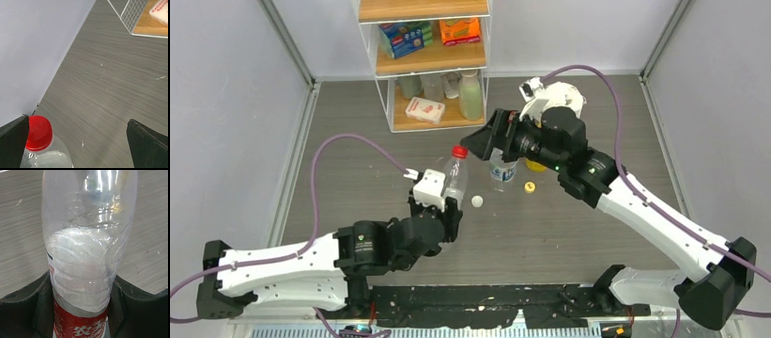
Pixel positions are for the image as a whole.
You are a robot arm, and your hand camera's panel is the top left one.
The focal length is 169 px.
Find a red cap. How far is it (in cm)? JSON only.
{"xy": [38, 132], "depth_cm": 15.2}
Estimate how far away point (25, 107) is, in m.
0.802
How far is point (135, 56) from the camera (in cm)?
49.2
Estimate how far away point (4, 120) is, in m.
0.768
